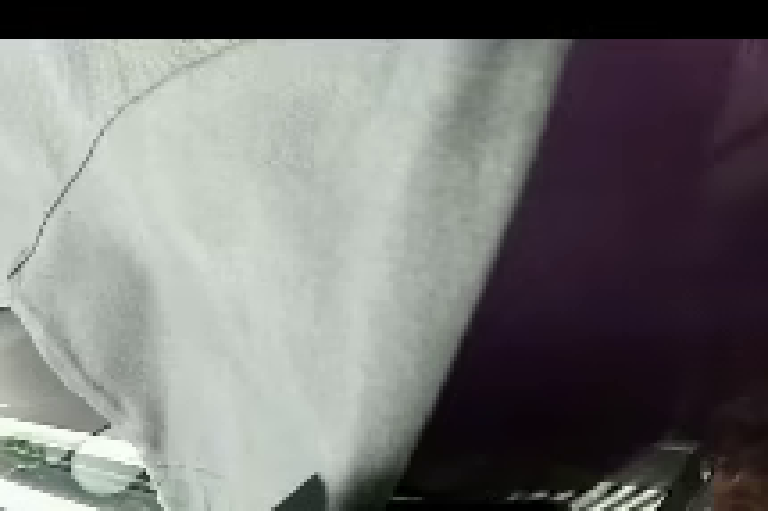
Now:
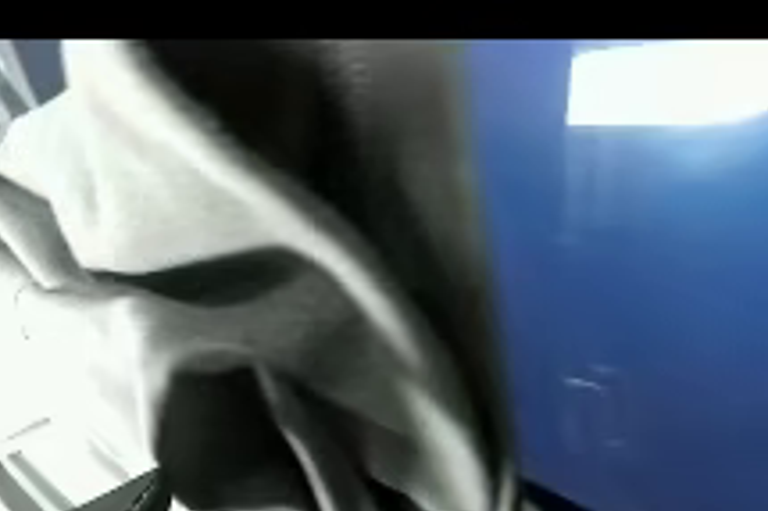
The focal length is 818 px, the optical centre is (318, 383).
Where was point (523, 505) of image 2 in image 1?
on the gripper
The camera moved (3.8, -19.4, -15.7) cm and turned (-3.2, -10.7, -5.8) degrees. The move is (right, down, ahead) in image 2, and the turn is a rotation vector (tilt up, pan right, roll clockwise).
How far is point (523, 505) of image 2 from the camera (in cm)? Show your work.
Same point in image 1: it moves with the camera, so can't triangulate
Depth by eye ≈ 15.6 cm
